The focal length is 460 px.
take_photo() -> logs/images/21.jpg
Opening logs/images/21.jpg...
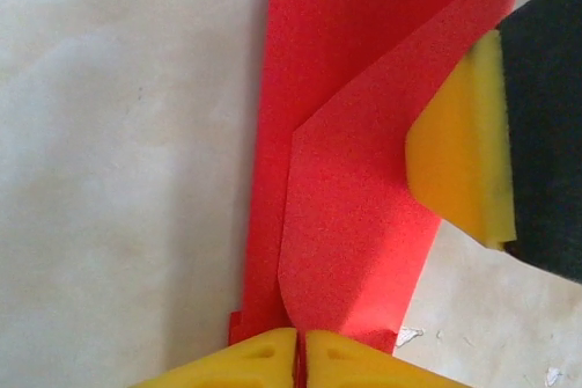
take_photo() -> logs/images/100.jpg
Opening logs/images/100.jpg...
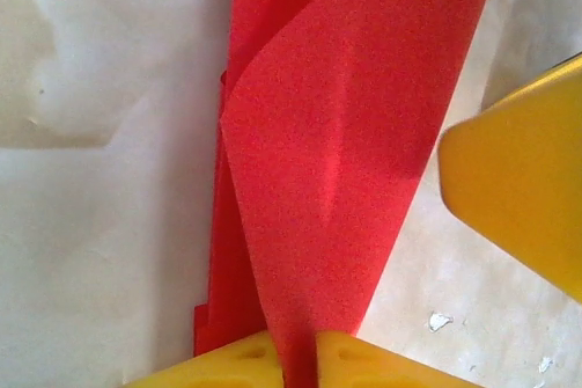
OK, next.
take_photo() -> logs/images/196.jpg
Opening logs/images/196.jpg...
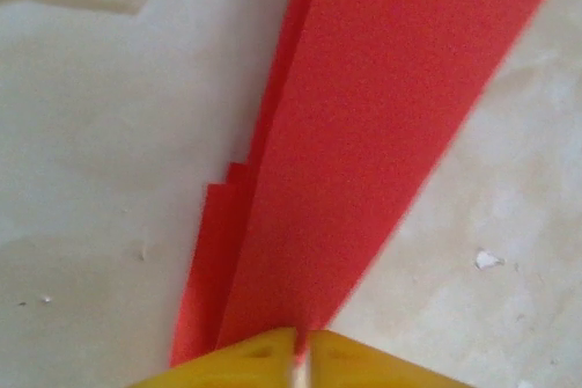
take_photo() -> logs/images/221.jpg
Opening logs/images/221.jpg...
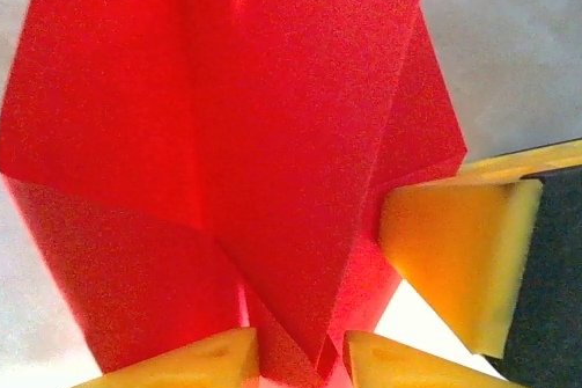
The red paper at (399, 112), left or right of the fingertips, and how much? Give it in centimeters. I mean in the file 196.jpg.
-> 1.9 cm to the right
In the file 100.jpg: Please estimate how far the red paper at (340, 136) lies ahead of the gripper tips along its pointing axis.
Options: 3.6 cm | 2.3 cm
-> 2.3 cm
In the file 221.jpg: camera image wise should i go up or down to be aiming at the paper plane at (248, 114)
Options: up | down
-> up
